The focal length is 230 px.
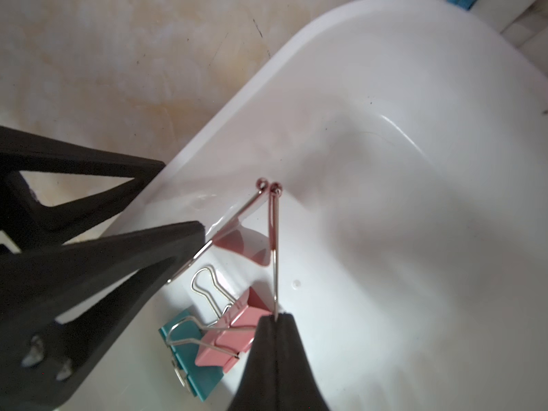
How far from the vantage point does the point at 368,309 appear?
0.143 metres

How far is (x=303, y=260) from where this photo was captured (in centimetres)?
15.2

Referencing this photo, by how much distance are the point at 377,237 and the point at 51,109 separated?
11.15 inches

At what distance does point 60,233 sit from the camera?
0.389 feet

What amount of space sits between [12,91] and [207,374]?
289mm

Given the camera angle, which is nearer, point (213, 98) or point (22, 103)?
point (213, 98)

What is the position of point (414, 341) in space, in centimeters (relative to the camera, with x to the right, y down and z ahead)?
(8.3, 7.5, 13.7)

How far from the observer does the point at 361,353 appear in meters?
0.145

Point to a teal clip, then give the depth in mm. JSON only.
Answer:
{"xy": [188, 356], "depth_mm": 153}

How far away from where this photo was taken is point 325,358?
150mm

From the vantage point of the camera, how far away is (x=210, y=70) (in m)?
0.168

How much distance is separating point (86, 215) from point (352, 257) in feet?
0.505

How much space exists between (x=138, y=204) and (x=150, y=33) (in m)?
0.148

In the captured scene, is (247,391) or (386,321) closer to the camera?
(247,391)

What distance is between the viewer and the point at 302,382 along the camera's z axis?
64 mm

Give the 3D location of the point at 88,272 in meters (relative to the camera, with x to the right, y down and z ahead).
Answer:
(-0.056, 0.019, 0.070)

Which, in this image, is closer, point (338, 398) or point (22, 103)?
point (338, 398)

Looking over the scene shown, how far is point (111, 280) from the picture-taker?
7.8 cm
